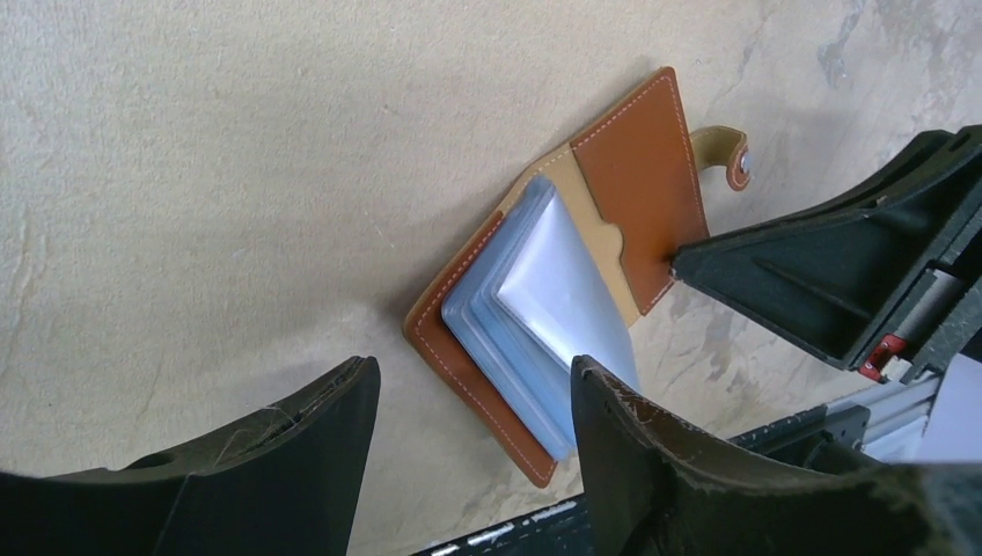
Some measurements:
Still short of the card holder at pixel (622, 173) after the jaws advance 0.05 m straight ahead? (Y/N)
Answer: Y
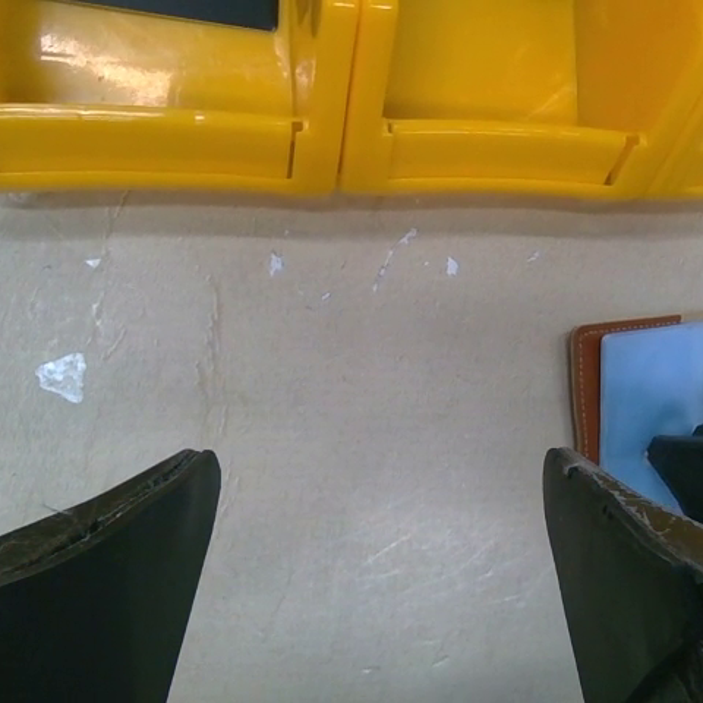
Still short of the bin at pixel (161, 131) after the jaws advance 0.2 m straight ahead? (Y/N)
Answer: N
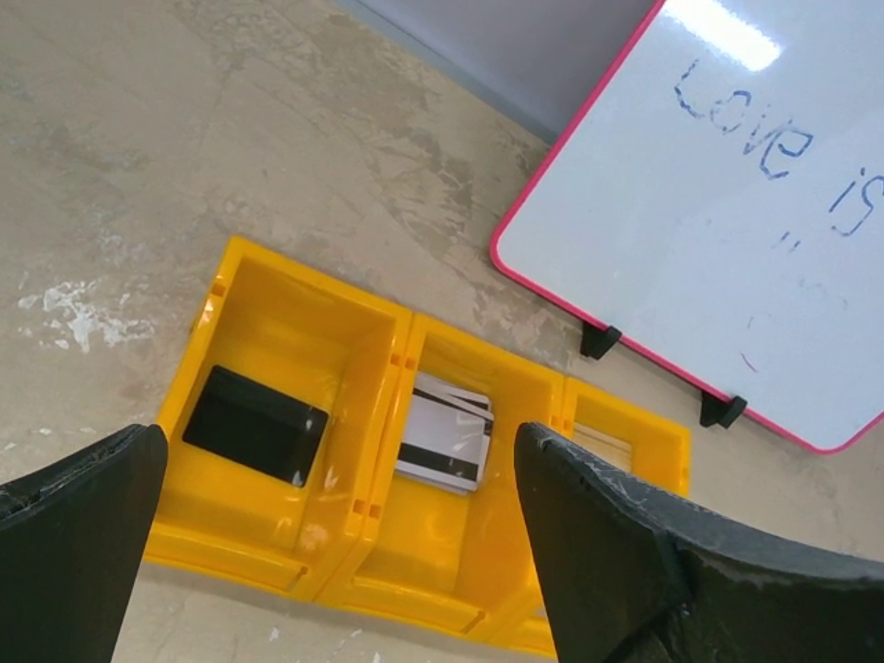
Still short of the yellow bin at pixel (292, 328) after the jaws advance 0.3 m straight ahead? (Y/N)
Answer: N
